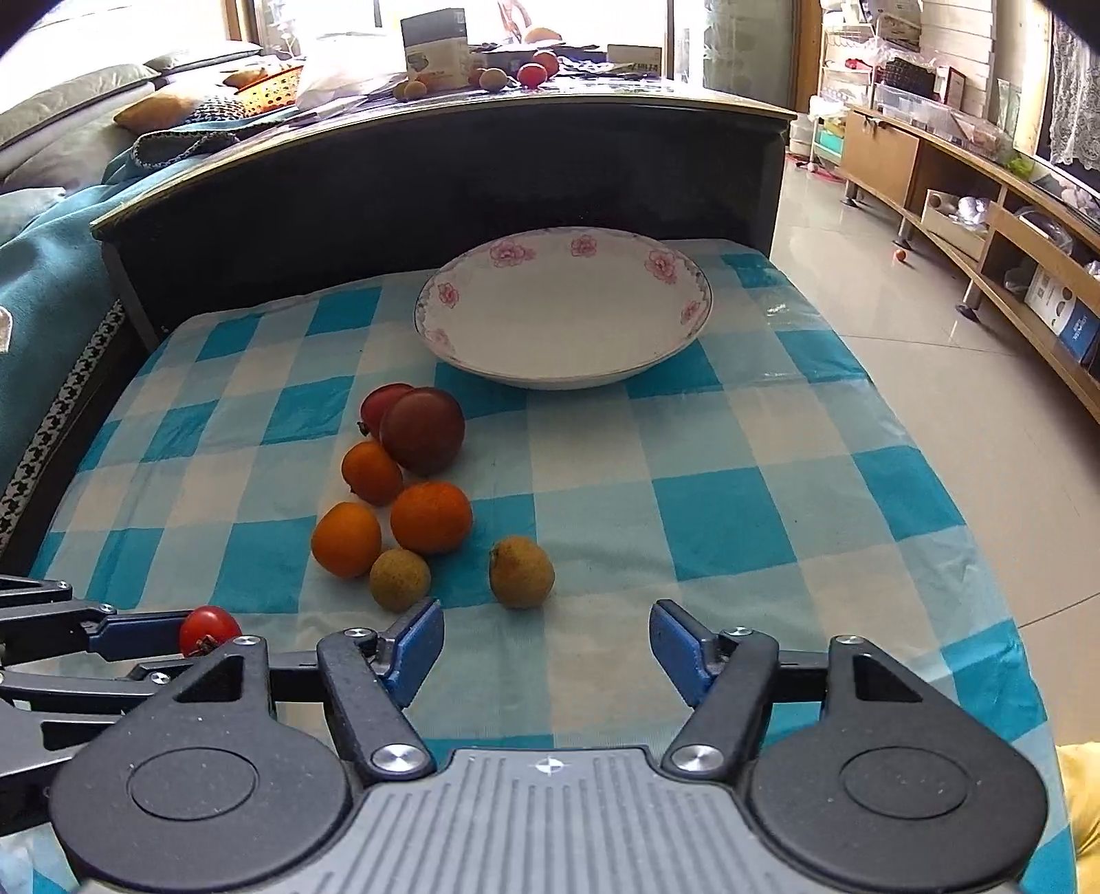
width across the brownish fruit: 2.4 cm.
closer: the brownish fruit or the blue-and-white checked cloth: The brownish fruit.
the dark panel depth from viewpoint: 32.3 cm.
